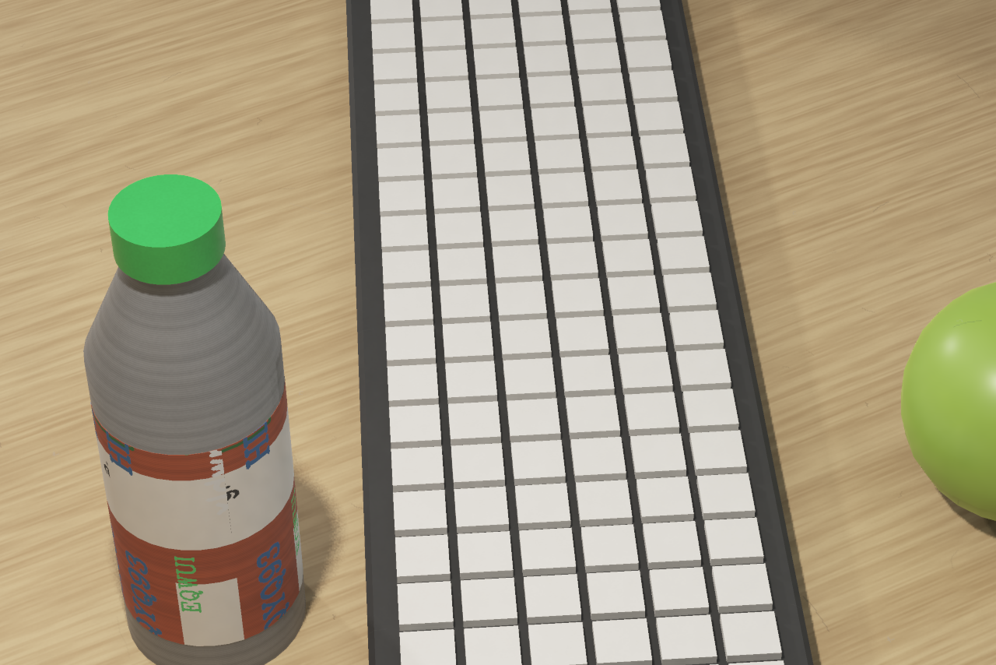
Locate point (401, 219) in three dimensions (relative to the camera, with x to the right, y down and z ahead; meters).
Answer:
(-0.034, -0.039, 0.897)

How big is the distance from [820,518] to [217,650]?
0.641 ft

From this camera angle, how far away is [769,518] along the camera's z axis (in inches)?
31.28

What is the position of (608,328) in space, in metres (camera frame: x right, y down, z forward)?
(0.037, -0.001, 0.859)

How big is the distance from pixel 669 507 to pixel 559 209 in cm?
14.7

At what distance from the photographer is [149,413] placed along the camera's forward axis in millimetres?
695

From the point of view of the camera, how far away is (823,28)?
3.297ft

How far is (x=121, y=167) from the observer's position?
947 mm

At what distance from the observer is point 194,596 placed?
74.4 centimetres

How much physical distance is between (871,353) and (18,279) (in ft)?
0.975

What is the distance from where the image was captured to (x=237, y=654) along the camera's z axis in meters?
0.763

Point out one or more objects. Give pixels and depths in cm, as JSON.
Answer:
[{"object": "bottle", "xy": [194, 436], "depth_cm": 70.0}]

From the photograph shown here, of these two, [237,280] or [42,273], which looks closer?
[237,280]

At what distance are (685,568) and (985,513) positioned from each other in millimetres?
95

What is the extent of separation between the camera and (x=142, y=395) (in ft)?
2.274

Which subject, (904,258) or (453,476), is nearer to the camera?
(453,476)

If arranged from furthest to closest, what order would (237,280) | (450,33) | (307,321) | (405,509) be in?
(450,33) > (307,321) > (405,509) > (237,280)

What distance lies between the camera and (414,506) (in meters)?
0.796
